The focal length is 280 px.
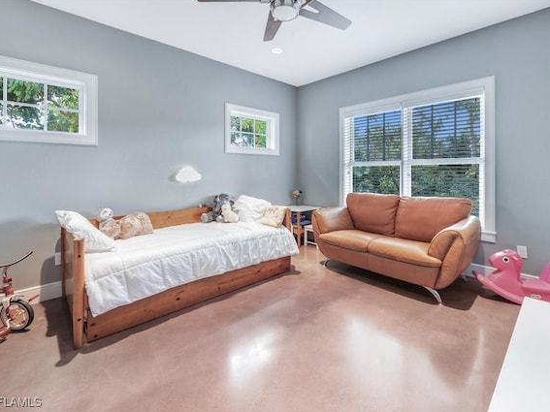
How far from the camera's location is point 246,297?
2.66 m

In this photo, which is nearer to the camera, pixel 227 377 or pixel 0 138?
pixel 227 377

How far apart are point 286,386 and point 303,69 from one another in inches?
156

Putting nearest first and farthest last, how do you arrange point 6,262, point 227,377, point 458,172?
point 227,377, point 6,262, point 458,172

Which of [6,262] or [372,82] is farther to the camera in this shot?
[372,82]

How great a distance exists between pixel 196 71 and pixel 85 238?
98.6 inches

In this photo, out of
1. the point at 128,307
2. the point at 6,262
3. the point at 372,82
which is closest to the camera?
the point at 128,307

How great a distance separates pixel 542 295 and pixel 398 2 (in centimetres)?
285

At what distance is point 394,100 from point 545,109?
154 centimetres

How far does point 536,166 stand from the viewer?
261 centimetres

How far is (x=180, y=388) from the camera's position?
1.52 metres

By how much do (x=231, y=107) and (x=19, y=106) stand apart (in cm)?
223

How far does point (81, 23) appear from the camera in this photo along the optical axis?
276 centimetres

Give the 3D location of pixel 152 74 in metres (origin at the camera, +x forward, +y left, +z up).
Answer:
(3.24, 1.40, 1.52)

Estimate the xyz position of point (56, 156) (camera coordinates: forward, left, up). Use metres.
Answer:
(2.68, 2.04, 0.46)

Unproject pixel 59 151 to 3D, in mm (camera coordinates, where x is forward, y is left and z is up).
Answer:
(2689, 2028, 513)

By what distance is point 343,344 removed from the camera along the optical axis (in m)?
1.86

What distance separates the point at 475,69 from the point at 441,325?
2.71 meters

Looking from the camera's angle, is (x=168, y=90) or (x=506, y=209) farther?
(x=168, y=90)

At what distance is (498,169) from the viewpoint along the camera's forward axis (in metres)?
2.85

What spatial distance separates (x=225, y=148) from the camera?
3.94m

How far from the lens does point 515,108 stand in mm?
2710

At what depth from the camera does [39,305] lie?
2551 mm
